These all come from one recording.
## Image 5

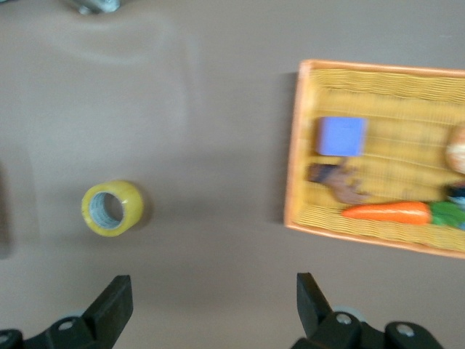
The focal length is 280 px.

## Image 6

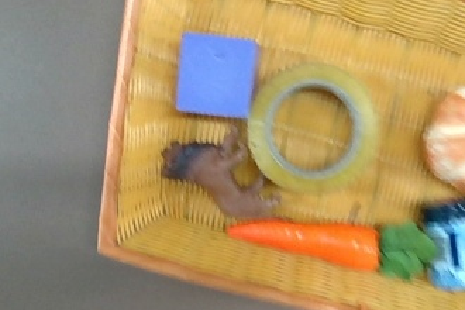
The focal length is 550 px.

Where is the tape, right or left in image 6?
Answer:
Right
